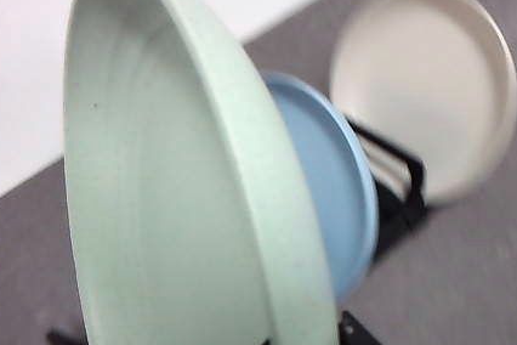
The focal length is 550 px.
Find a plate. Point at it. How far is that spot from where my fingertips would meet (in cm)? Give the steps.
Where the fingertips would meet: at (320, 331), depth ≈ 13.3 cm
Plate: at (424, 73), depth ≈ 52.2 cm
Forward = object depth - fingertip depth = 52.2 - 13.3 = 38.9 cm
Right of the fingertips ≈ 9.7 cm
Down from the fingertips ≈ -16.5 cm
Distance = √(forward² + right² + down²) = √(38.9² + 9.7² + (-16.5)²) = 43.4 cm
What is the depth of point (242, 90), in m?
0.099
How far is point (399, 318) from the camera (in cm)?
48.6
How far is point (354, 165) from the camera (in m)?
0.404
